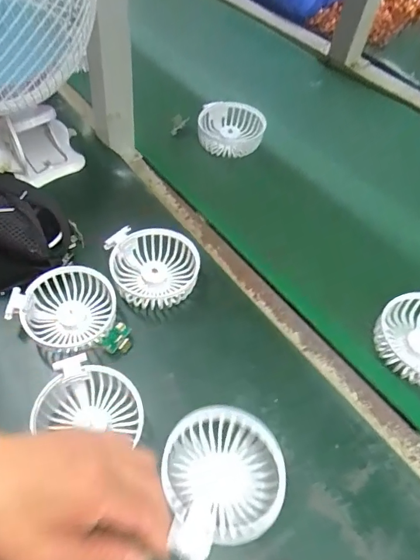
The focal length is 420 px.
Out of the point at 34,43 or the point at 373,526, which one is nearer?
the point at 373,526

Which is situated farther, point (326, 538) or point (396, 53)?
point (396, 53)

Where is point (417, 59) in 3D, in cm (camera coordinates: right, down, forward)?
(33.2, -35.9, 77.6)

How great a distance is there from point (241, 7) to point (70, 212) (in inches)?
21.77

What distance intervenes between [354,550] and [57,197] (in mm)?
457

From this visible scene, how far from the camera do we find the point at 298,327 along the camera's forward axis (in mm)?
428

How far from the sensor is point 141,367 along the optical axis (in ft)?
1.259

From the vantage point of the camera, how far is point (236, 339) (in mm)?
406

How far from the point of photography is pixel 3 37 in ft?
1.103

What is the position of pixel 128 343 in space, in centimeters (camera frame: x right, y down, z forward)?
(-8.0, 6.3, 38.8)

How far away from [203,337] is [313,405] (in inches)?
4.46

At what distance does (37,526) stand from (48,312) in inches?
9.17

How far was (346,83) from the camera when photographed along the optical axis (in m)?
0.717

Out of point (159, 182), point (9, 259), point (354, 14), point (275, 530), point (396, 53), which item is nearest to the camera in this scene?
point (275, 530)

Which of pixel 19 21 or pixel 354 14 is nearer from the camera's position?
pixel 19 21

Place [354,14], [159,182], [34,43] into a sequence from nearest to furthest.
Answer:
[34,43], [159,182], [354,14]

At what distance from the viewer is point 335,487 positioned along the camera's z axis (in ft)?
1.117

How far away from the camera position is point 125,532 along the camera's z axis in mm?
226

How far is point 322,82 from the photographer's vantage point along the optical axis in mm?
718

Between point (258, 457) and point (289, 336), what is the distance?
12.1cm

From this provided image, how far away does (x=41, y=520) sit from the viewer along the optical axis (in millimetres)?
198

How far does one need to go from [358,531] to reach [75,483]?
23.1 cm

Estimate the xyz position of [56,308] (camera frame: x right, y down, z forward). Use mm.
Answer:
(-157, 30, 400)
